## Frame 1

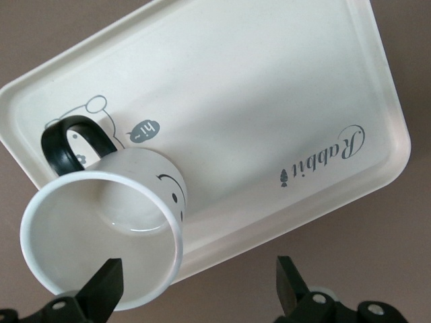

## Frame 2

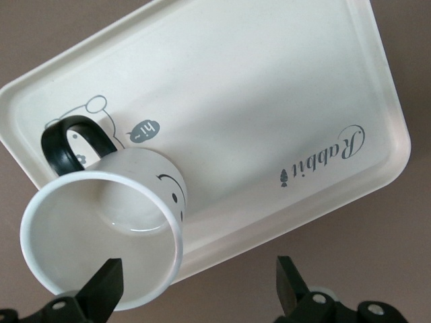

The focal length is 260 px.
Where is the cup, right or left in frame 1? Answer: Left.
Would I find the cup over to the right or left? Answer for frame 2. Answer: Left.
